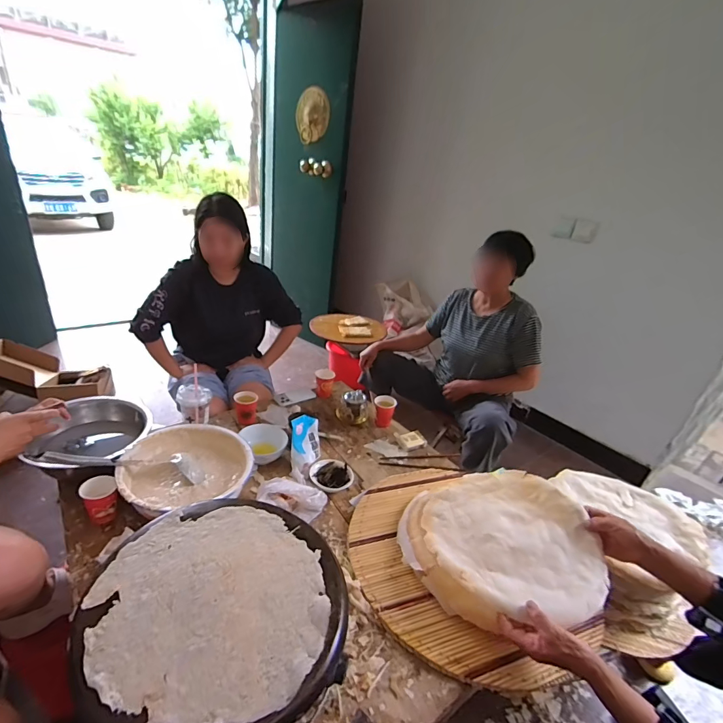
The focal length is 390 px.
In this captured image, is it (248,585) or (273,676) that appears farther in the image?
(248,585)

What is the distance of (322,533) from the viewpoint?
2.903 ft

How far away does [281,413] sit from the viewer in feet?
4.29

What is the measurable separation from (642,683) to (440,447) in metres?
1.21

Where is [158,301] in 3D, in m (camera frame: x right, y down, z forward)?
(-0.827, -0.241, 1.518)

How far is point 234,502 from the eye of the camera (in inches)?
28.57

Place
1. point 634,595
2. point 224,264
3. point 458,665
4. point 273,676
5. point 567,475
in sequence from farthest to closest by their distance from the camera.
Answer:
point 224,264
point 567,475
point 634,595
point 458,665
point 273,676

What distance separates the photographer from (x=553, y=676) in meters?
0.66

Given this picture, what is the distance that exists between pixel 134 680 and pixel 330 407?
3.294 ft

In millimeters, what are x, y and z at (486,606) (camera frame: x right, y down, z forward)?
(215, 430, 682)

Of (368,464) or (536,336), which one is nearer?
(368,464)

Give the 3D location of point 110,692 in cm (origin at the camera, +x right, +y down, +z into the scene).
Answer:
(-30.5, 40.3, 42.6)

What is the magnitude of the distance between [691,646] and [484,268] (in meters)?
1.29

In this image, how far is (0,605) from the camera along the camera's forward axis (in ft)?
1.85

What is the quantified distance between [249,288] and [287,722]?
1.49m

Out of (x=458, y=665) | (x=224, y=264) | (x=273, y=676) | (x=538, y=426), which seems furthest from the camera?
(x=538, y=426)

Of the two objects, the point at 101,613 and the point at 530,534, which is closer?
the point at 101,613

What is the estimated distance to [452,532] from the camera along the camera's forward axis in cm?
83.7

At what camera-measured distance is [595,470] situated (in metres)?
2.10

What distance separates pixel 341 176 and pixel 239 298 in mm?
1331

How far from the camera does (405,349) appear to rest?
6.330 feet

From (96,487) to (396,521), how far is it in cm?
68.8

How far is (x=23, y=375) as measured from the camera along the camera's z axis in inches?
76.73
